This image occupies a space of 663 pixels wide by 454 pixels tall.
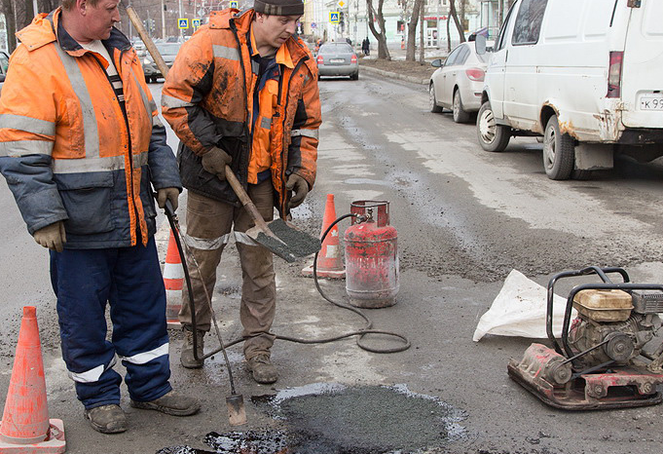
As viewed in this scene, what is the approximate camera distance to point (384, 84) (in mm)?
32494

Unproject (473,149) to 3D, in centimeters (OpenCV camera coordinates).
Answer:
(221, -120, 1341)

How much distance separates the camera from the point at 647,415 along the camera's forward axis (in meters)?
3.90

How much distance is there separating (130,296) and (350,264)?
1.93 meters

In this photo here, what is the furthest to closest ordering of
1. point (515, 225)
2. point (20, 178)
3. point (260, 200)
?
point (515, 225), point (260, 200), point (20, 178)

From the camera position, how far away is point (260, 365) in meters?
4.49

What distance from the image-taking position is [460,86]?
676 inches

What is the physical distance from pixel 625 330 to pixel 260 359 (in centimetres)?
185

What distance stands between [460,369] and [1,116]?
2566 millimetres

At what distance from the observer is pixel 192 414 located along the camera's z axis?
4.04 metres

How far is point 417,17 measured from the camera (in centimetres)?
4280

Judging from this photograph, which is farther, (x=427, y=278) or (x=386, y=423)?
(x=427, y=278)

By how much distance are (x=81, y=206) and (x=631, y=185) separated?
7.90m

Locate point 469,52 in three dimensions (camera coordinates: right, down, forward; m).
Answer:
(2.72, -3.43, 17.04)

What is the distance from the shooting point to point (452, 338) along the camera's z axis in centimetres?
507

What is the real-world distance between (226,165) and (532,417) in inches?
75.1

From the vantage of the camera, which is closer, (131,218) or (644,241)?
(131,218)

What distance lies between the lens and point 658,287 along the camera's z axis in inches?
157

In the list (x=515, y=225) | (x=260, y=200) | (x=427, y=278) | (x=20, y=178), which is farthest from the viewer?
(x=515, y=225)

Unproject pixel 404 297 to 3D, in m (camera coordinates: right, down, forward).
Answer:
(0.50, 0.48, 5.90)

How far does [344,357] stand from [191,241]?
3.48ft

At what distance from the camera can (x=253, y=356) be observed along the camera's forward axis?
4574mm

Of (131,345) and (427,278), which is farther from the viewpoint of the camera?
(427,278)
